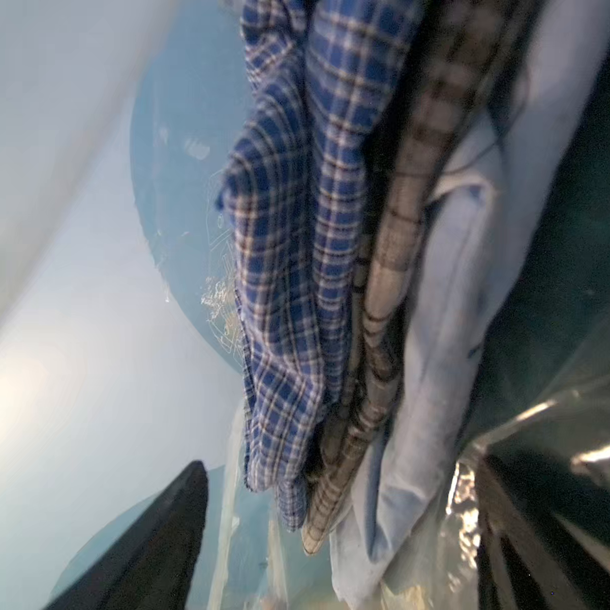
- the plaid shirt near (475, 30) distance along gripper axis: 1.4 cm
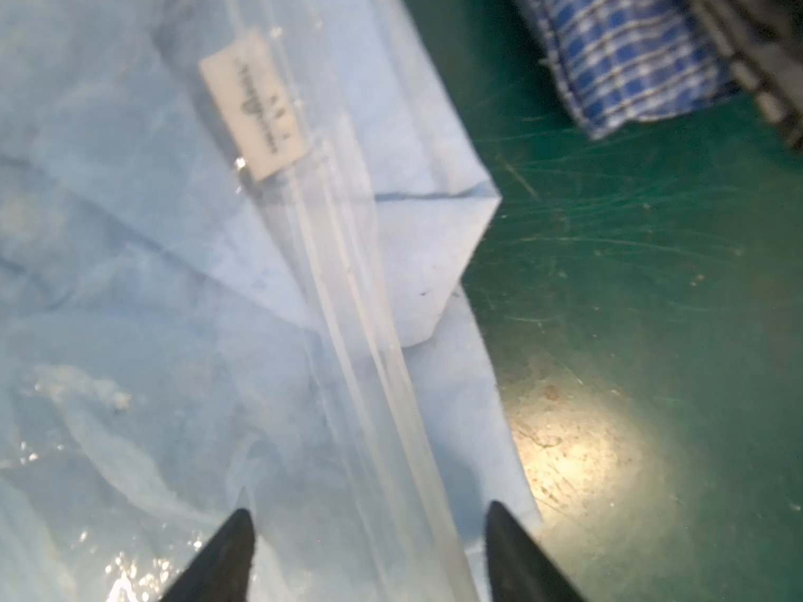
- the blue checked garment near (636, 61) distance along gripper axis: 3.2 cm
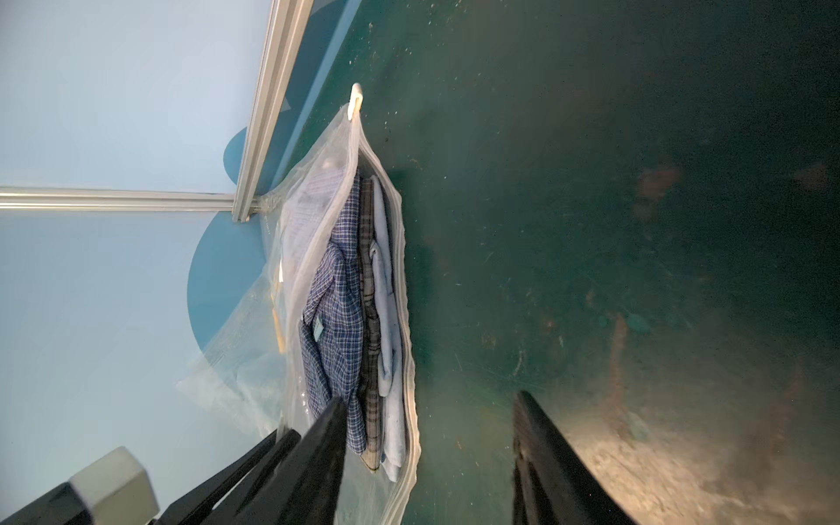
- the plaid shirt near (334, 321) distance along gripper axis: 16.9 cm
